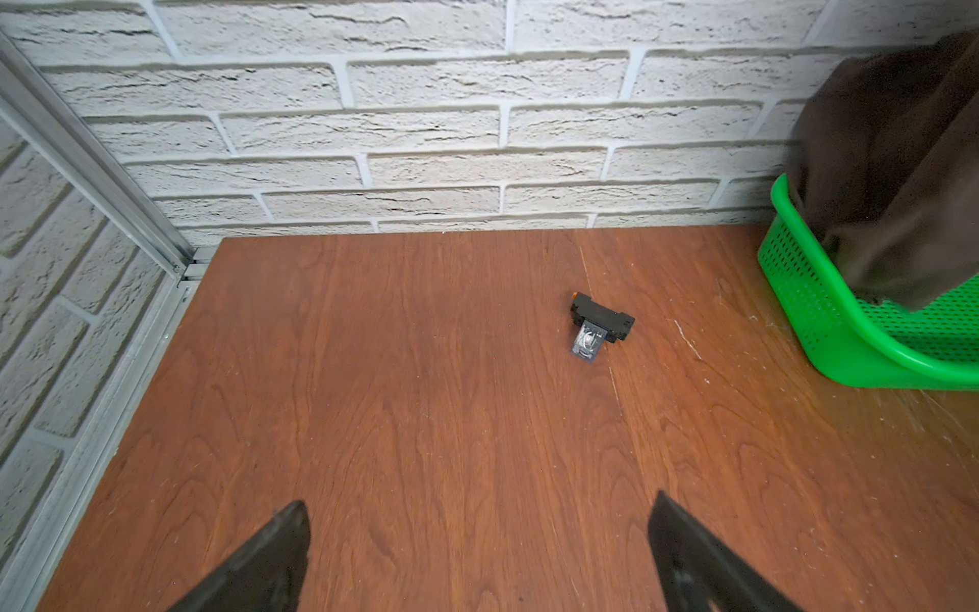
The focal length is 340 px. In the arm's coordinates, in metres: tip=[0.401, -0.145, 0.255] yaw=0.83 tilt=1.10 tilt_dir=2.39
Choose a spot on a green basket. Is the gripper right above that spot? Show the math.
Green basket: at (868, 345)
Spot straight below the gripper: (478, 559)
Error right in the image: about 0.376 m
Error up in the image: about 0.157 m
Image right, in the arm's axes = (cos(yaw), sin(yaw)) = (cos(0.83), sin(0.83)) = (0.675, 0.738)
Image up, in the arm's axes = (-sin(yaw), cos(yaw)) = (-0.738, 0.675)
Move = error right * image right + error up * image up = 0.376 * (0.675, 0.738) + 0.157 * (-0.738, 0.675) = (0.138, 0.383) m
Target = tip + move = (0.401, -0.145) + (0.138, 0.383) = (0.539, 0.238) m
Distance to move = sqrt(0.138^2 + 0.383^2) = 0.407 m
Lined up (within 0.02 m)? 0.407 >= 0.02, so no
